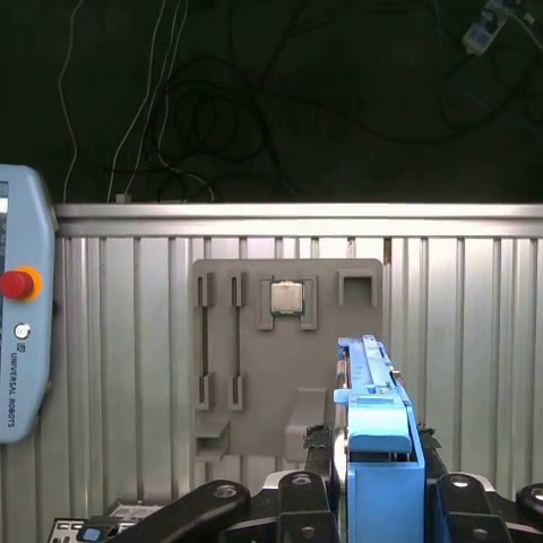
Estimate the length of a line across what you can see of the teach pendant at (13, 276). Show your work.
Physical size ≈ 29.2 cm
Opposite edges: (13, 165), (13, 441)
Apparent size = 441 - 165 = 276 px
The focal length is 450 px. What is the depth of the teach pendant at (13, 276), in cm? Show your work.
Distance from the camera = focal length · physical size / apparent size = 450 · 29.2 / 276 = 47.6 cm
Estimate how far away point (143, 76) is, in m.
1.329
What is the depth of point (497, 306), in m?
0.490
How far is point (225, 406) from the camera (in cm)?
48.8
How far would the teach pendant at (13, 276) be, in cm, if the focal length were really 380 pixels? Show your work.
Distance from the camera = focal length · physical size / apparent size = 380 · 29.2 / 276 = 40.2 cm
